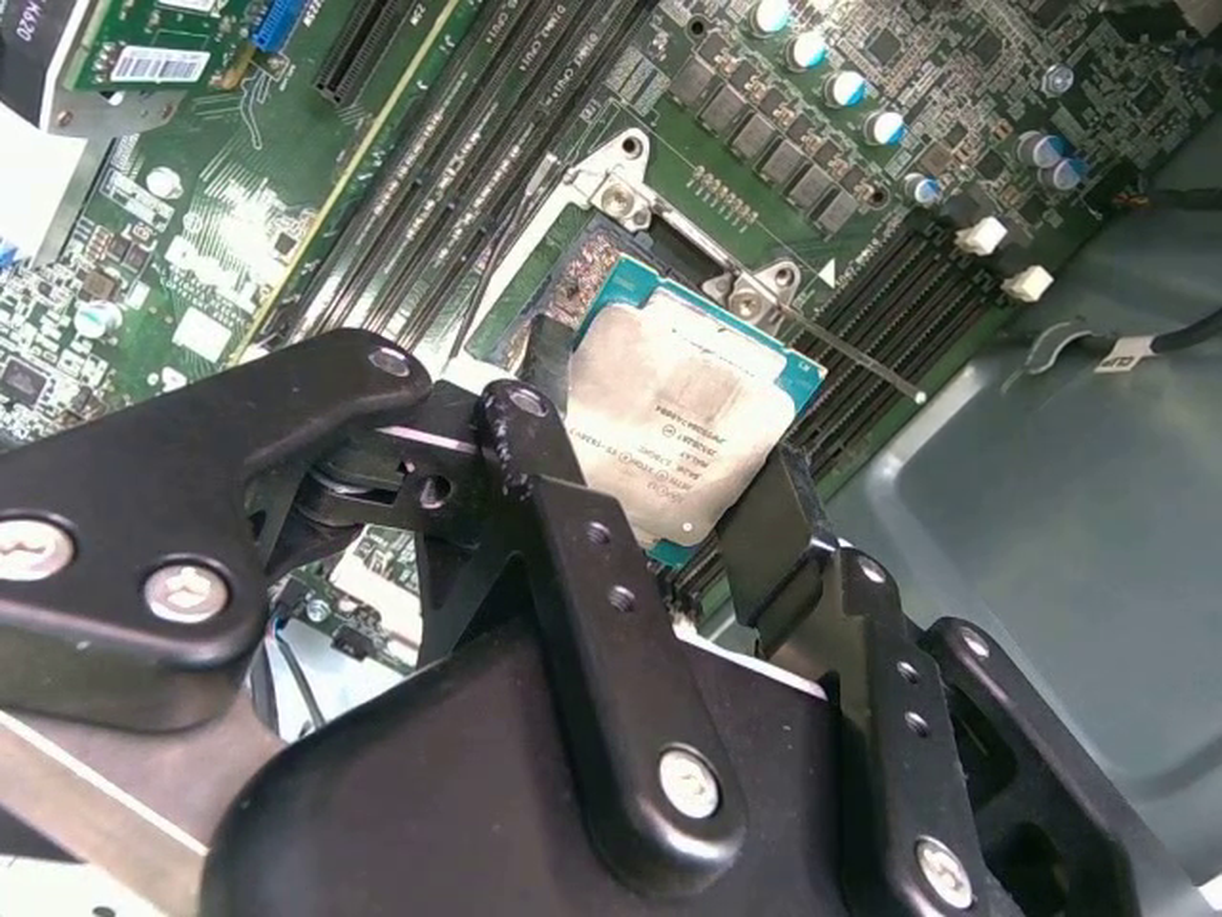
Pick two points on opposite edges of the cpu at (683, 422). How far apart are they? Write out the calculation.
Physical span ≈ 4.3 cm
Endpoints: (574, 349), (757, 473)
Span in the image = √((757 − 574)² + (473 − 349)²) = 221 px
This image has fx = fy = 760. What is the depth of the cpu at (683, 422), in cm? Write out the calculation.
Distance from the camera = focal length × physical span ÷ span in the image = 760 × 4.3 ÷ 221 = 14.8 cm
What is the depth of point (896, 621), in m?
0.11
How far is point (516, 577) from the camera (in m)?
0.09
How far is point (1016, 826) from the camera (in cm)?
9.9
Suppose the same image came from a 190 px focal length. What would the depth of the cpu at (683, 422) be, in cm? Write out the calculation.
Distance from the camera = focal length × physical span ÷ span in the image = 190 × 4.3 ÷ 221 = 3.7 cm
